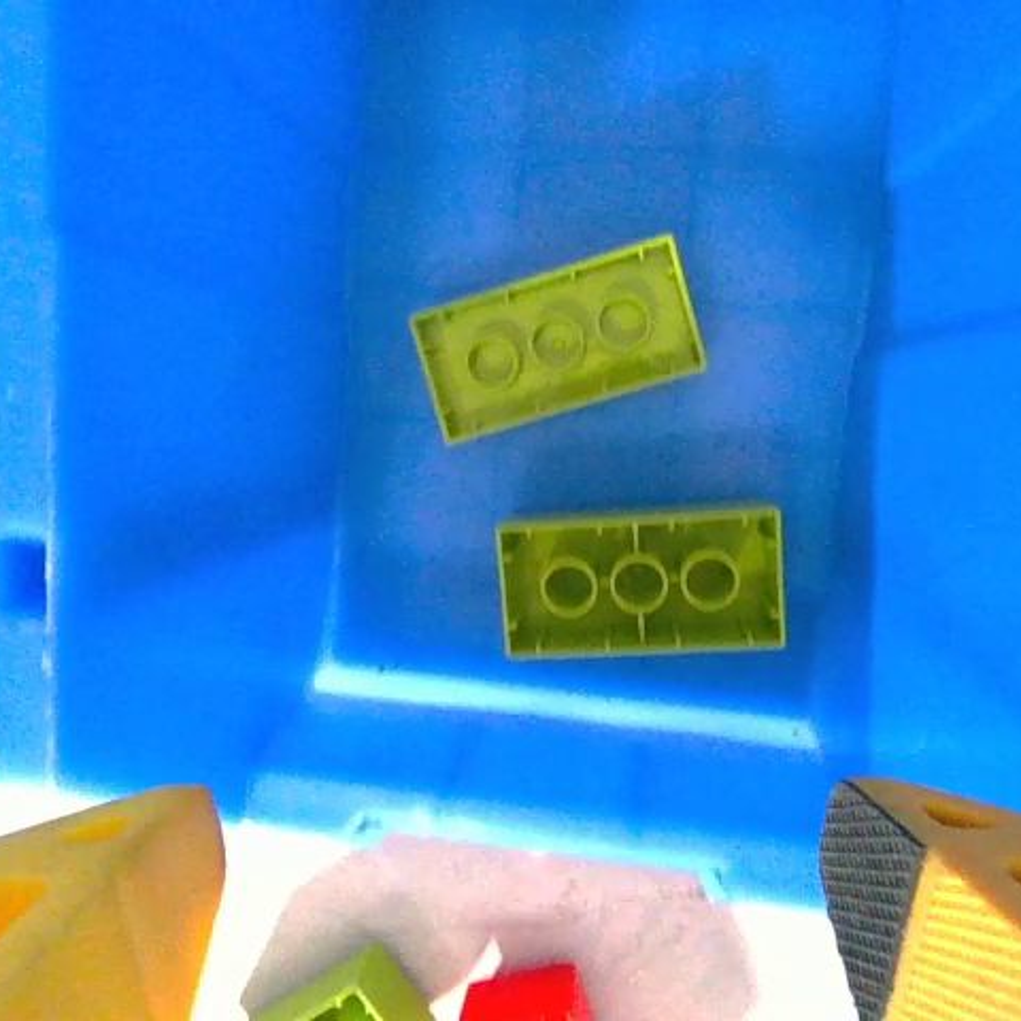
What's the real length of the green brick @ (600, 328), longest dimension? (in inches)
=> 2.5 in, roughly.
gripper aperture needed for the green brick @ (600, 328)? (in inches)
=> I'd estimate 1.3 in.
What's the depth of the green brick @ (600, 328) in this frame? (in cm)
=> It's about 19.6 cm away.
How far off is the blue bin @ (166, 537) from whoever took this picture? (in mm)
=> The depth is 141 mm.
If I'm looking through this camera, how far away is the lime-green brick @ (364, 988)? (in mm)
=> 221 mm from the camera.
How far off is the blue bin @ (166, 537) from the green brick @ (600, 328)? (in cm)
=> Close to 10.8 cm.
